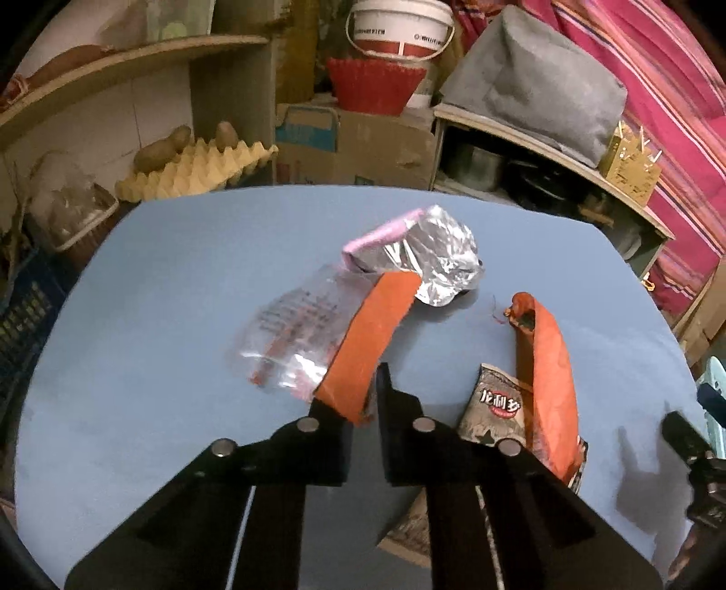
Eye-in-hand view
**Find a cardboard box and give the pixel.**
354,145

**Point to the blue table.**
172,282

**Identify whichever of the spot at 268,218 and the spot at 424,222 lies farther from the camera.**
Of the pair the spot at 268,218 and the spot at 424,222, the one farther out is the spot at 268,218.

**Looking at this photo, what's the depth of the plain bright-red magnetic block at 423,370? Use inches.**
There isn't a plain bright-red magnetic block in this view.

